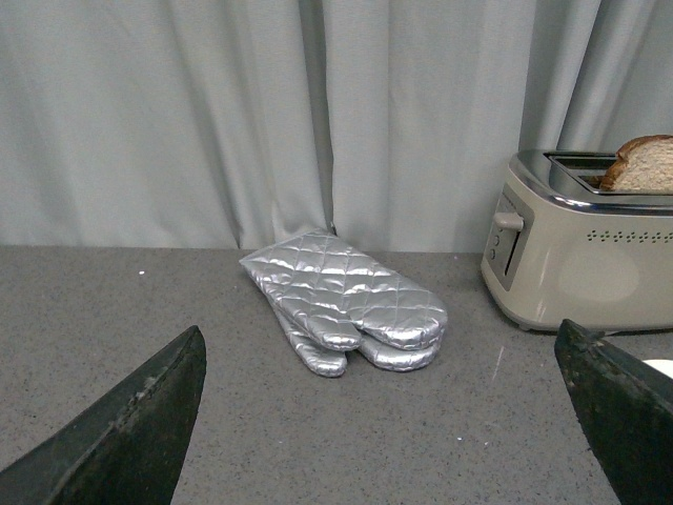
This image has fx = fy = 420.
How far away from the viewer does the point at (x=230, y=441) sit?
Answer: 15.3 in
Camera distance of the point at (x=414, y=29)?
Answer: 20.0 in
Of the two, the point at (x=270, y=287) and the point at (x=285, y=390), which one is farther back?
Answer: The point at (x=270, y=287)
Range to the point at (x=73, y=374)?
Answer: 17.8 in
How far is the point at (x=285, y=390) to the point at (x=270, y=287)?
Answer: 5.7 in
